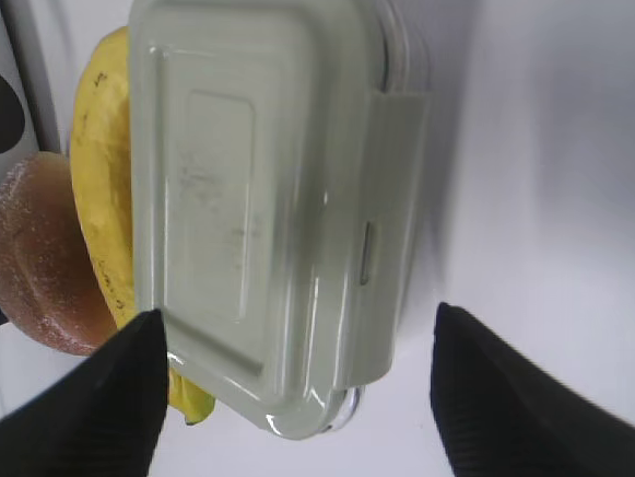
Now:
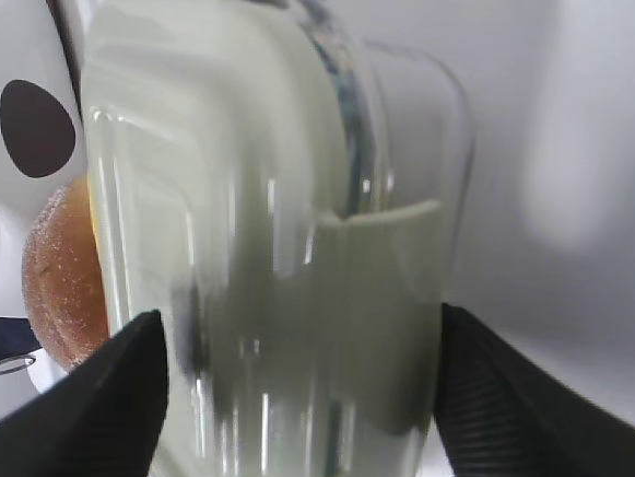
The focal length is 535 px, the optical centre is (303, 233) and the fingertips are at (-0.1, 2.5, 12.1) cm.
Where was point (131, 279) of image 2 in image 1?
[171, 189]
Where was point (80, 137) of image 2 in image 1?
[28, 120]
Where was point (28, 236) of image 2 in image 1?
out of view
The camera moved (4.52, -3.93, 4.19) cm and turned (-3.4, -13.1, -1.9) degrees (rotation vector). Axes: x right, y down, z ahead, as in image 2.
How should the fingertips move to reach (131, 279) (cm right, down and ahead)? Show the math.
In image 1: (171, 189)
Lens distortion: small
Corrected for the turn = (171, 189) rotated by (3.4, 13.1, 1.9) degrees = (297, 156)
Disparity in x = 297 - 131 = 166 px
Pixels from centre = 297 - 303 = -6 px
Depth = (focal length · move right - pixels from centre · move ahead) / disparity = (535 · 4.52 - (-6) · 4.19) / 166 = (2418.2 - (-25.14)) / 166 = 2443.34 / 166 = 14.7 cm
Right of the camera = (x - centre x) · depth / focal length = (131 - 303) · 14.7 / 535 = -4.7 cm
Down from the camera = (y - centre y) · depth / focal length = (279 - 233) · 14.7 / 535 = 1.3 cm
From the fingertips = (right, down, depth) - fingertips = (-4.7, 1.3, 14.7) - (-0.1, 2.5, 12.1) = (-4.6, -1.2, 2.6) cm
If I closed now, would that point be between the fingertips? no
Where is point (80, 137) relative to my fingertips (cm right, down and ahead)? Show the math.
In image 1: (28, 120)
Lens distortion: small
Corrected for the turn = (28, 120) rotated by (3.4, 13.1, 1.9) degrees = (170, 91)
Disparity in x = 170 - 80 = 90 px
Pixels from centre = 170 - 303 = -133 px
Depth = (focal length · move right - pixels from centre · move ahead) / disparity = (535 · 4.52 - (-133) · 4.19) / 90 = (2418.2 - (-557.27)) / 90 = 2975.47 / 90 = 33.1 cm
Right of the camera = (x - centre x) · depth / focal length = (80 - 303) · 33.1 / 535 = -13.8 cm
Down from the camera = (y - centre y) · depth / focal length = (137 - 233) · 33.1 / 535 = -5.9 cm
From the fingertips = (right, down, depth) - fingertips = (-13.8, -5.9, 33.1) - (-0.1, 2.5, 12.1) = (-13.7, -8.4, 21.0) cm
If I closed now, would that point be between the fingertips? no
